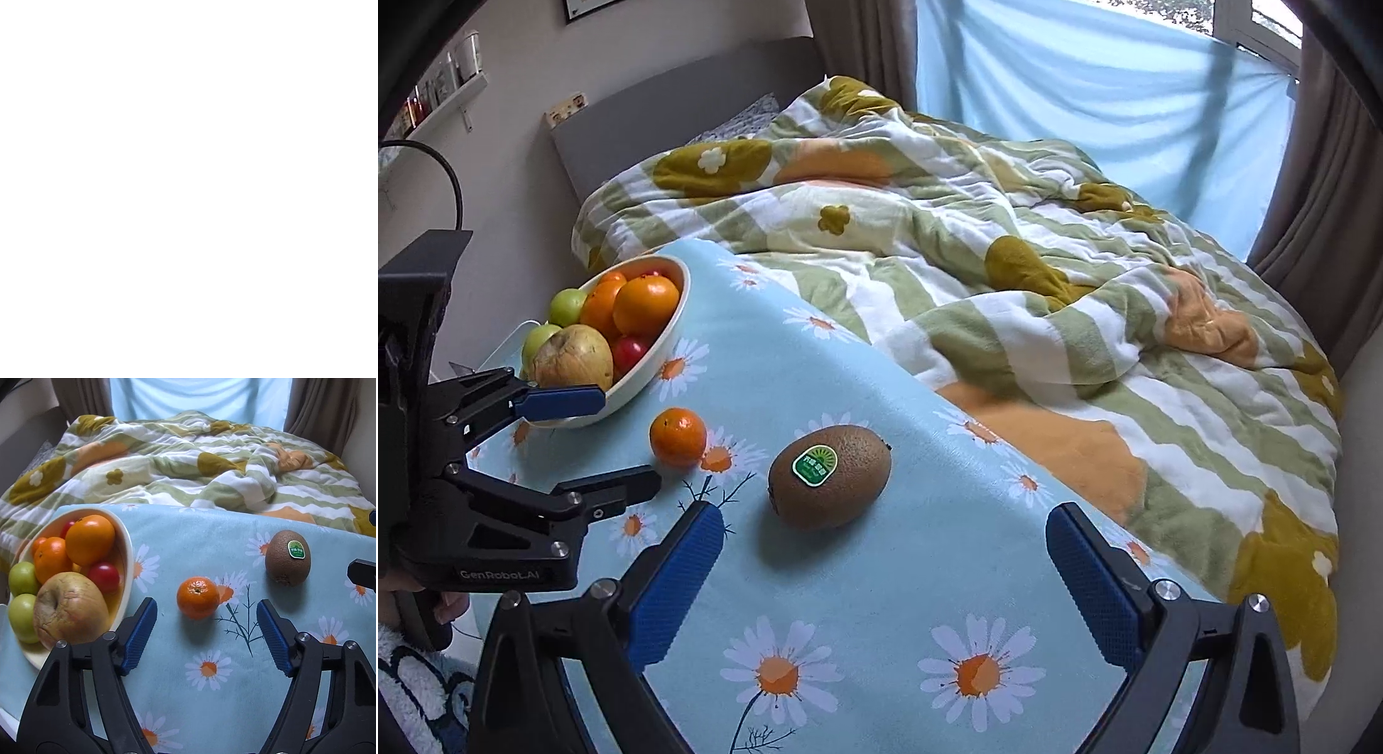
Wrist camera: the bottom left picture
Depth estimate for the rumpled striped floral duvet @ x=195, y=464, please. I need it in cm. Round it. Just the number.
54
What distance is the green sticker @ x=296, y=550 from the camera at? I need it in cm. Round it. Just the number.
16
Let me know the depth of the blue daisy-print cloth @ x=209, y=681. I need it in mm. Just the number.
128
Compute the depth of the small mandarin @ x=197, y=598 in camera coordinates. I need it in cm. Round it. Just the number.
14
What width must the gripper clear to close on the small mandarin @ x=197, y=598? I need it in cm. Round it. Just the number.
4
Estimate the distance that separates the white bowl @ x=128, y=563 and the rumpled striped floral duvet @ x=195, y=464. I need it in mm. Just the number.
501
